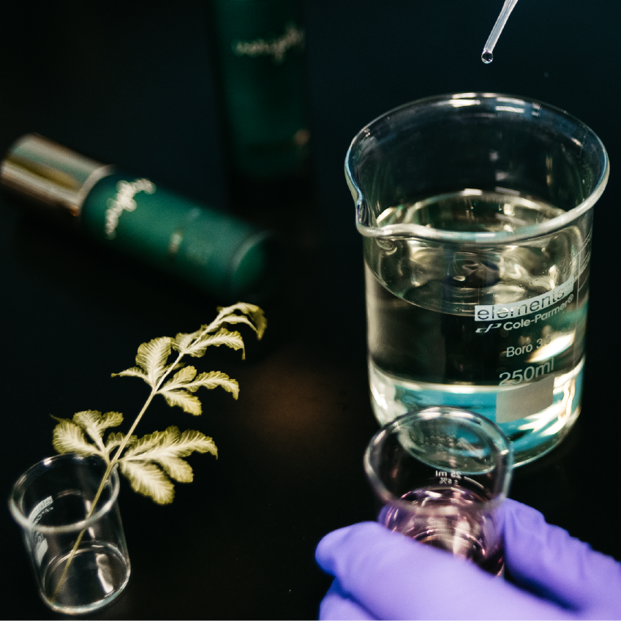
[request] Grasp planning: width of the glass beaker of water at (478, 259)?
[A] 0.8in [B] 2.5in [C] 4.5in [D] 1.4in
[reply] B
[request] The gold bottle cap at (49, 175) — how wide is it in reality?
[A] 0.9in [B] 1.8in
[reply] A
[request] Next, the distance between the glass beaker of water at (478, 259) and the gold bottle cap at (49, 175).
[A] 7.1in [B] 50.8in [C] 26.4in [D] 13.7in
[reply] A
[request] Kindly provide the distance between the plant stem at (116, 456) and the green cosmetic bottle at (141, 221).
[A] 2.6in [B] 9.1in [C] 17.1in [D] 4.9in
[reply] D
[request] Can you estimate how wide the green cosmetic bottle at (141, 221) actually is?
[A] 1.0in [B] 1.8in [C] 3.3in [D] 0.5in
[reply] A
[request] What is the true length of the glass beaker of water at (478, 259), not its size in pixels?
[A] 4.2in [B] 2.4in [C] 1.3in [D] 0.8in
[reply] A
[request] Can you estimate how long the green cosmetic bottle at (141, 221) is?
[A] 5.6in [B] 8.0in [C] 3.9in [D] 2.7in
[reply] C
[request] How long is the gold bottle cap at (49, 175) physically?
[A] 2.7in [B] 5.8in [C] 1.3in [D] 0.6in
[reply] C
